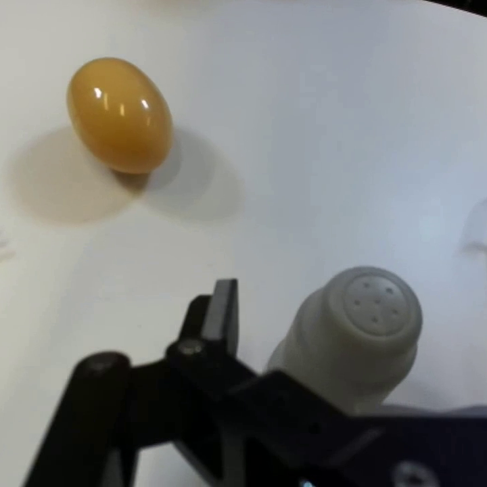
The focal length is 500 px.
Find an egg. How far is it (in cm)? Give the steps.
Position in the image: (117, 105)
Edges: (82, 65), (157, 165)
Size in the image = sqrt((157 - 82)^2 + (165 - 65)^2) = 125 px
True size: about 5.6 cm
Distance = focal length * true size / size in the image = 500 * 5.6 / 125 = 22.4 cm
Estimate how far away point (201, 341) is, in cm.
11.8
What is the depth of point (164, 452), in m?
0.177
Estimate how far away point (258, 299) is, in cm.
21.4
